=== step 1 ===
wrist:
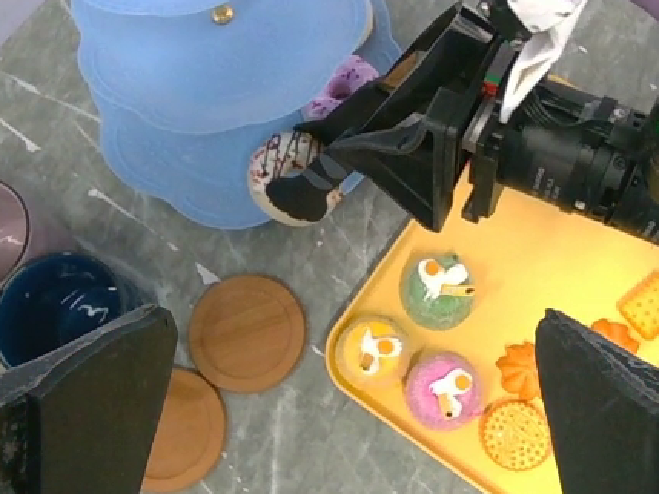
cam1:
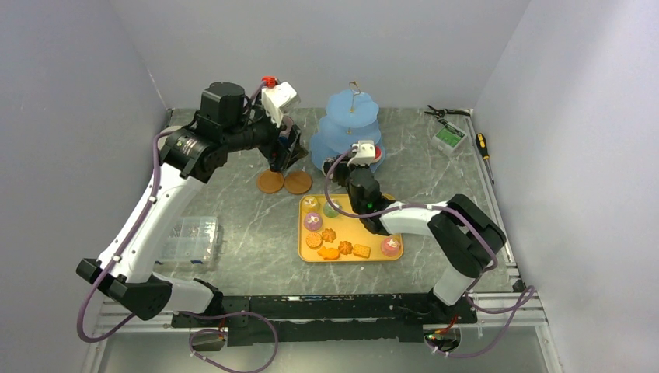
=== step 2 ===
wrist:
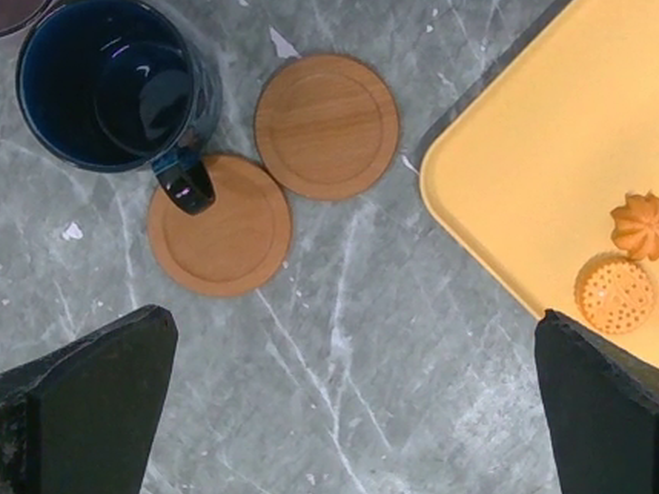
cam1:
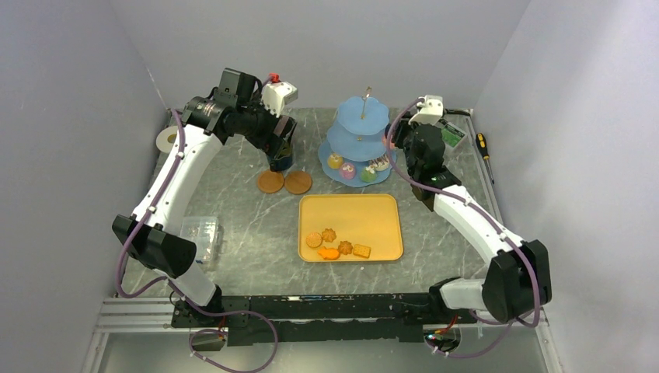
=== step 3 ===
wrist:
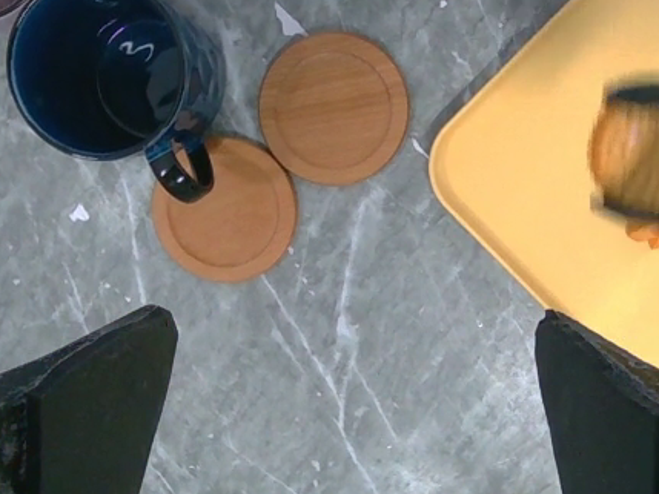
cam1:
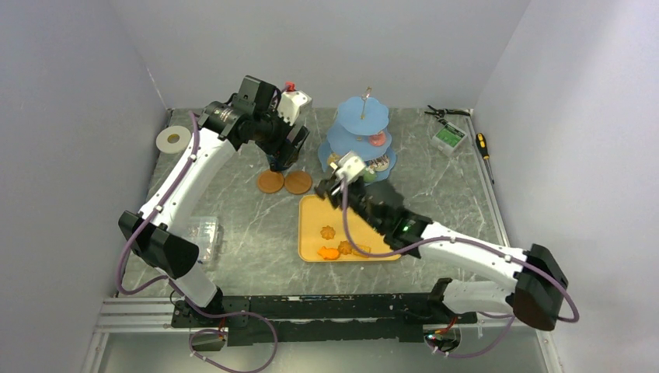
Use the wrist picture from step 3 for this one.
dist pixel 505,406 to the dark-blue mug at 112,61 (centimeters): 32
